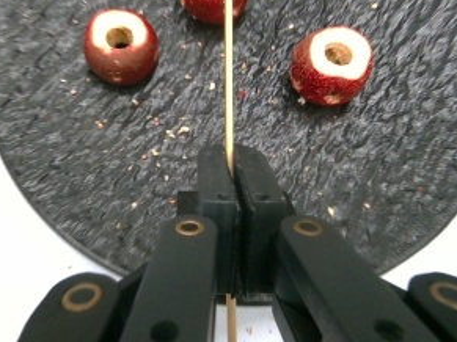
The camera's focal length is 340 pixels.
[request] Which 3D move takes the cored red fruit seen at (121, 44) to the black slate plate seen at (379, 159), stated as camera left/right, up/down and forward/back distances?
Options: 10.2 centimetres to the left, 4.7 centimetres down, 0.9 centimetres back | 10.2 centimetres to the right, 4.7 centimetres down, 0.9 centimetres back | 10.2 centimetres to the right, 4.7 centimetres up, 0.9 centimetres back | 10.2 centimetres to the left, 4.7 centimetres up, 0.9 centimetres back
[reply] 10.2 centimetres to the right, 4.7 centimetres down, 0.9 centimetres back
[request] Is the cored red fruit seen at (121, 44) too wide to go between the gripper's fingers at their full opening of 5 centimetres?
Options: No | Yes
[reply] No
